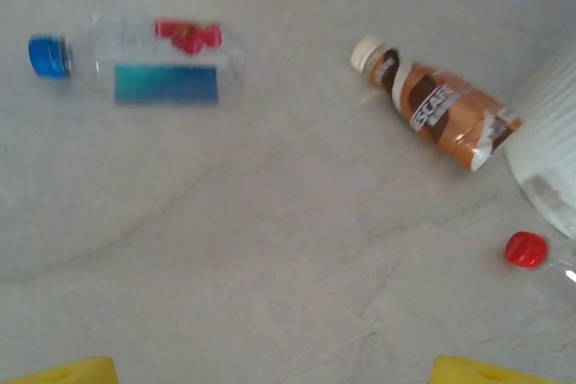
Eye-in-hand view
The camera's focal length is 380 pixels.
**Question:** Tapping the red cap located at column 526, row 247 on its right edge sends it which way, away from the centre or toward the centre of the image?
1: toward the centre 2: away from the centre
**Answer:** 1

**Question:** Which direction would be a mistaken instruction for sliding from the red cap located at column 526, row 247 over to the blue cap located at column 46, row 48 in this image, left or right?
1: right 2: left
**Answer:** 1

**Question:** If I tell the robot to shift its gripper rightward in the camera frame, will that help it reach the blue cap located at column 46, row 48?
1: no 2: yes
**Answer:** 1

